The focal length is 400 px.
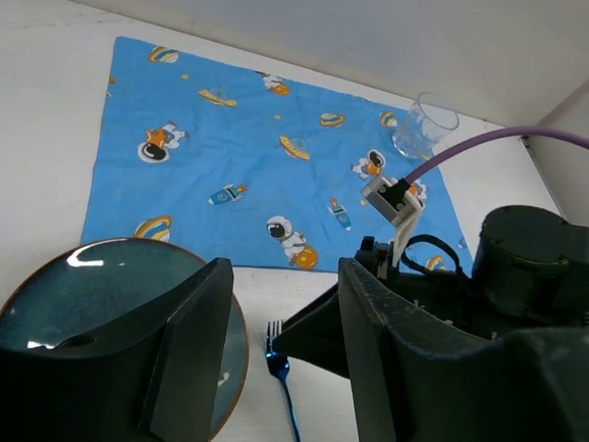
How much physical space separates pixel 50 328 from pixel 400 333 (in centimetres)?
36.1

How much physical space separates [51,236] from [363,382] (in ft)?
1.31

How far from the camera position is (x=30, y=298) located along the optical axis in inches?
13.43

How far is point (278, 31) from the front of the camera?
2.170 ft

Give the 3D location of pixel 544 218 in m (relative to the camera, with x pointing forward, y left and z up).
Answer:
(0.258, -0.165, 0.001)

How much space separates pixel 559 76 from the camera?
2.663ft

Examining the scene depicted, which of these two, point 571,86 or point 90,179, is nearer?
point 90,179

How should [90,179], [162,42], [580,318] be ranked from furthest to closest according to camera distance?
[162,42] > [90,179] > [580,318]

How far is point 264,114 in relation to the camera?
2.008 feet

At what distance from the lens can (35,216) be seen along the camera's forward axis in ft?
1.32

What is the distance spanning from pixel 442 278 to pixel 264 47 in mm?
537

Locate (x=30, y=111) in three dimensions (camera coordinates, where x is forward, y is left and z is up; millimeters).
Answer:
(462, 308, 127)

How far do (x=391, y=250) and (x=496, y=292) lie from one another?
3.32 inches

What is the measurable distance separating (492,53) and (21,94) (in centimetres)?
76.9

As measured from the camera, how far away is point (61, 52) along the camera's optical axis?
0.53 metres

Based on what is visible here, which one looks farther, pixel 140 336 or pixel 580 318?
pixel 580 318

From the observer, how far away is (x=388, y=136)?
27.96 inches

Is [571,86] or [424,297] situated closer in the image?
[424,297]

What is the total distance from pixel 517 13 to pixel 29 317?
82.7 centimetres

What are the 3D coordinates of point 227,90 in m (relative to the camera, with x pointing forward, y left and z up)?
(0.610, 0.102, 0.199)

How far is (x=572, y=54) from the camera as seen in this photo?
0.77 metres

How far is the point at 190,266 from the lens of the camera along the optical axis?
0.41 meters

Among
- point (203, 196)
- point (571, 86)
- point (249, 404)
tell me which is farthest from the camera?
point (571, 86)
